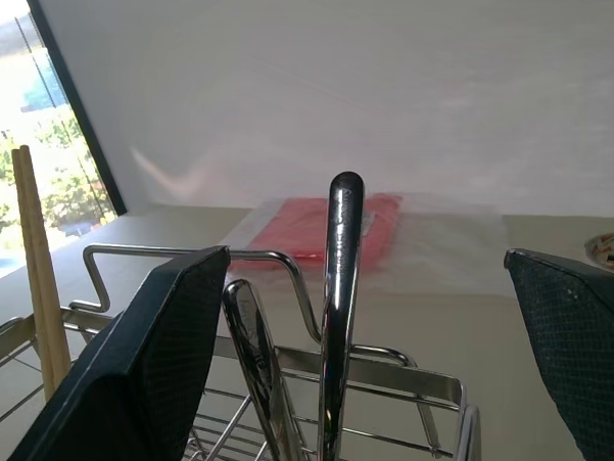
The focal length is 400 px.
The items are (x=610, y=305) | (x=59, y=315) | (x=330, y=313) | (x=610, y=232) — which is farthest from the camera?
(x=610, y=232)

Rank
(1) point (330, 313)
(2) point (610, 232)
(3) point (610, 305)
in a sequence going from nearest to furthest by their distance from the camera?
(3) point (610, 305) → (1) point (330, 313) → (2) point (610, 232)

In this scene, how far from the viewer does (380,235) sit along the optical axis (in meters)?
0.526

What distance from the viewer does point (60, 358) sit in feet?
0.652

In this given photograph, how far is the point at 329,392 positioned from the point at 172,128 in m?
0.883

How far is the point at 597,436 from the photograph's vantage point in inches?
2.73

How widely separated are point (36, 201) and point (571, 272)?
23.5cm

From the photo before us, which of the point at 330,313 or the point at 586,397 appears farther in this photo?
the point at 330,313

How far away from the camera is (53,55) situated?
91.8 cm

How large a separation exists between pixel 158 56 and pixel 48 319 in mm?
752

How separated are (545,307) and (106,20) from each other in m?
0.984

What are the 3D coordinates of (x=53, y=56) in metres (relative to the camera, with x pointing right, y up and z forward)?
(-0.589, 0.404, 0.919)

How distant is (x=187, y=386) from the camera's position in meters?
0.072

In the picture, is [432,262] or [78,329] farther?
[432,262]

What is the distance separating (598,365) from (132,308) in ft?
0.262

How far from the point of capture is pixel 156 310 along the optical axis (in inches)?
2.59

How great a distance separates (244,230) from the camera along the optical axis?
0.631 m

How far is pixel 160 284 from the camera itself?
0.072 meters

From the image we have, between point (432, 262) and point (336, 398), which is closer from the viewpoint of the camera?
point (336, 398)

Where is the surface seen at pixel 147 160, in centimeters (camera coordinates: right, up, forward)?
(-38.5, 16.8, 96.5)

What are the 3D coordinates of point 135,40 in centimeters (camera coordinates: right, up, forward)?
(-35.3, 39.1, 81.7)

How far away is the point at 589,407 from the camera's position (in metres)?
0.071

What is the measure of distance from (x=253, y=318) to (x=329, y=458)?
4.0 cm
